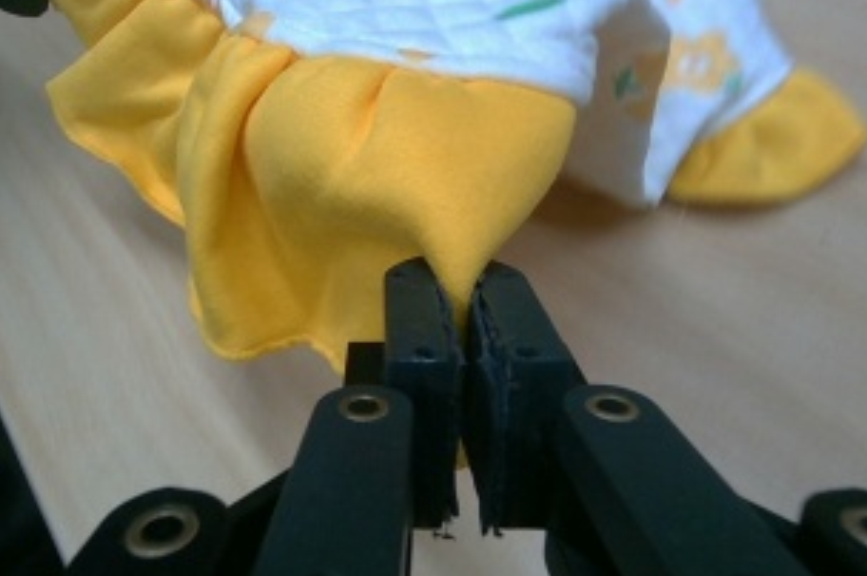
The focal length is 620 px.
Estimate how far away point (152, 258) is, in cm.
23.7
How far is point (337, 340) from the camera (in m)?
0.151
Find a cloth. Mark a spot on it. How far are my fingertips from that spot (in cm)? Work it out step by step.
Where the fingertips would meet: at (444, 303), depth ~ 11.2 cm
Cloth: at (343, 86), depth ~ 11.8 cm
Ahead = object depth - fingertip depth = 11.8 - 11.2 = 0.6 cm
Right of the fingertips ~ -1.9 cm
Down from the fingertips ~ -4.1 cm
Distance = sqrt(ahead**2 + right**2 + down**2) = sqrt(0.6**2 + (-1.9)**2 + (-4.1)**2) = 4.6 cm
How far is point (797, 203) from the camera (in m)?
0.190
